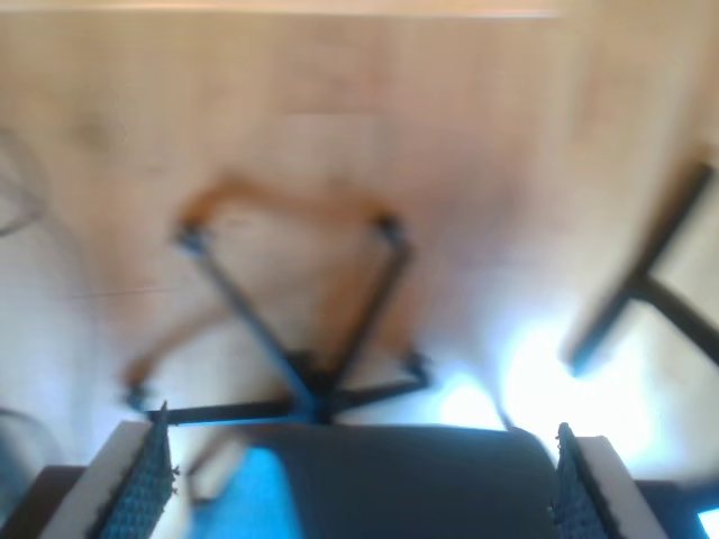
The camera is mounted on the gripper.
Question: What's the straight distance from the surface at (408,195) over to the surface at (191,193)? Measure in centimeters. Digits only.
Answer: 10.5

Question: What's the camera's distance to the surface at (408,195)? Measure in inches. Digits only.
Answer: 13.4

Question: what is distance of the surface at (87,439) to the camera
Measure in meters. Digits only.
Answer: 0.380

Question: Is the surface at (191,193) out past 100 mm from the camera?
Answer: yes

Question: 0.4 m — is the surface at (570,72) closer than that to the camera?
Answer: yes

